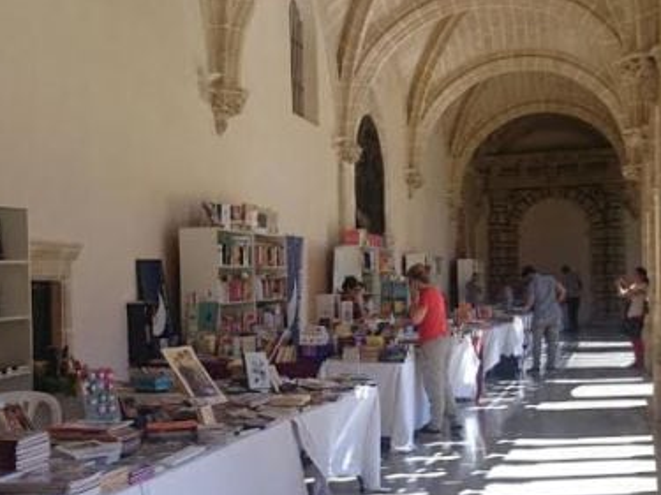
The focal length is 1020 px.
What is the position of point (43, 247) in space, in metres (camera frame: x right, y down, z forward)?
(-1.93, 0.00, 6.86)

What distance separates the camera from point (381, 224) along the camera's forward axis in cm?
1744

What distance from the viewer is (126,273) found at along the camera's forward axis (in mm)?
8155

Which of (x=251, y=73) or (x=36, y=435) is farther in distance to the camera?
(x=251, y=73)

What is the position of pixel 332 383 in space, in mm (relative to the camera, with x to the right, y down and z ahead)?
(11, 898, 6722)

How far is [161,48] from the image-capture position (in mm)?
9051

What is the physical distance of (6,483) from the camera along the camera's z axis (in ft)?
10.7

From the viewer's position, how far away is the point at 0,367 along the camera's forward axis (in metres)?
6.13

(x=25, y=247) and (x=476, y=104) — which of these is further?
(x=476, y=104)

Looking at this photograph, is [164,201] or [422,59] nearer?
[164,201]

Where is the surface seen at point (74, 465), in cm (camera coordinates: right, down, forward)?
(-91, 78, 362)

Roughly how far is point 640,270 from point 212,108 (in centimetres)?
746

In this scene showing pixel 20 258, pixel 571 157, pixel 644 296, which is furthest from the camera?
pixel 571 157

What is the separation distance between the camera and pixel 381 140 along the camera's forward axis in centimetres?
1733

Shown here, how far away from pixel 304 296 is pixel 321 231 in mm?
1486

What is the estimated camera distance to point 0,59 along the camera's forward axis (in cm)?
648

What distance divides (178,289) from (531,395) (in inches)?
204

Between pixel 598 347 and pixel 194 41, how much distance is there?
12.6 metres

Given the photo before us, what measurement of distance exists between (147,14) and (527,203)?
21.1 meters

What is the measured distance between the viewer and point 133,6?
848cm

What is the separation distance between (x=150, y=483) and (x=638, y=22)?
31.8 feet

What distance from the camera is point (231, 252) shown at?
9385 millimetres

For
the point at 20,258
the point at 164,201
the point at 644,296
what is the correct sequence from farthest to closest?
1. the point at 644,296
2. the point at 164,201
3. the point at 20,258
